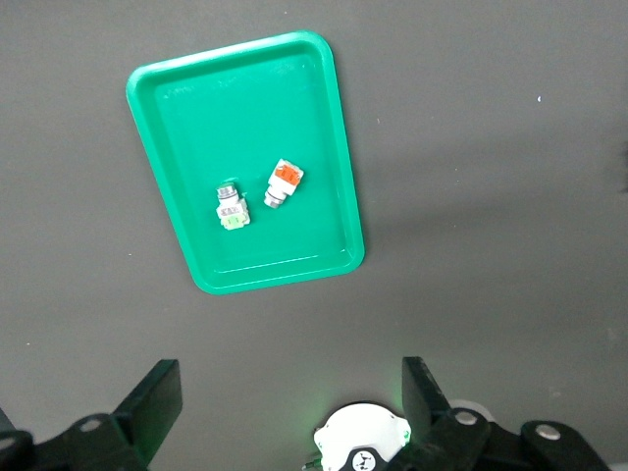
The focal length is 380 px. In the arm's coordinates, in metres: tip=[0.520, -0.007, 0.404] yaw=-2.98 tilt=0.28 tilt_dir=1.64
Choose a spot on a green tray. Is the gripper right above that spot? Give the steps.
Green tray: pixel (219, 113)
Where the gripper would land: (316, 180)
Error right in the picture ≈ -0.129 m
Error up in the picture ≈ 0.094 m
Picture right, in the arm's axes = (cos(yaw), sin(yaw)) = (cos(-2.98), sin(-2.98)) = (-0.987, -0.161)
Picture up, in the arm's axes = (-sin(yaw), cos(yaw)) = (0.161, -0.987)
Move = error right × picture right + error up × picture up = -0.129 × (-0.987, -0.161) + 0.094 × (0.161, -0.987) = (0.142, -0.072) m
Goal = tip + move = (0.520, -0.007) + (0.142, -0.072) = (0.662, -0.079) m
Length of the move = √(0.142² + (-0.072)²) = 0.159 m
Lined up (within 0.02 m)? 0.159 ≥ 0.02, so no
